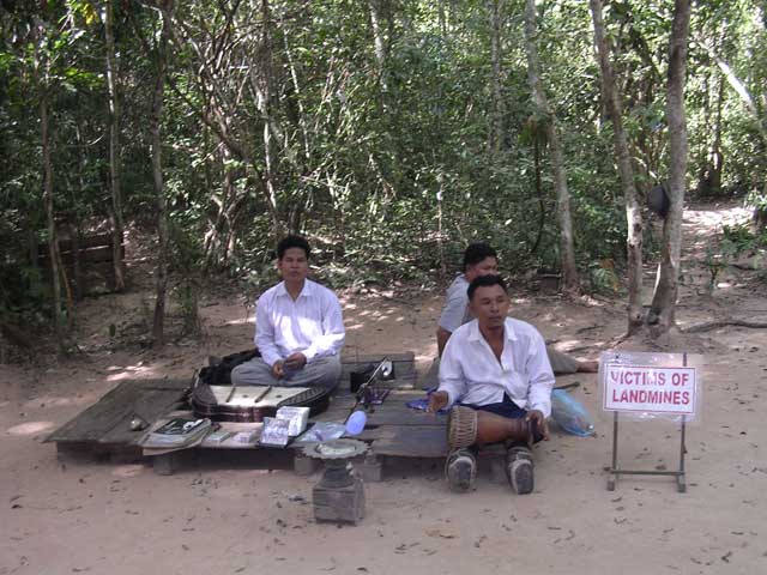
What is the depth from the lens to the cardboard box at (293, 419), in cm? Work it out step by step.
Opposite edges: (275, 416), (309, 416)
True span parallel to the image plane: about 19.9 cm
Span in the image = 309 - 275 = 34 px
Focal length: about 760 px
Distance from the camera = focal length * true span / span in the image = 760 * 19.9 / 34 = 444.8 cm
